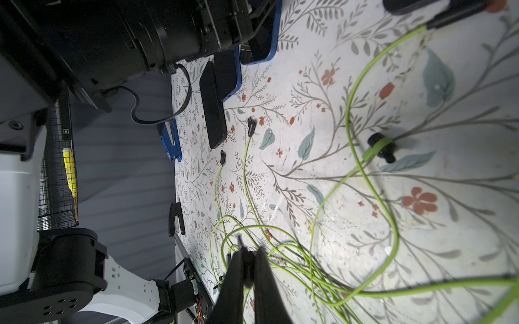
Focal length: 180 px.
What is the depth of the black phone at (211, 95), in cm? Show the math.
Actual size ≈ 14.8 cm
Edges: (206, 64), (219, 144)
Size in pixels = √((219 - 206)² + (144 - 64)²) = 81 px
Distance = focal length · actual size / size in pixels = 180 · 14.8 / 81 = 32.9 cm
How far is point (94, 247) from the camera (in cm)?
28.6
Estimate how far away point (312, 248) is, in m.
0.179
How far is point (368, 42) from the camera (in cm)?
12.9
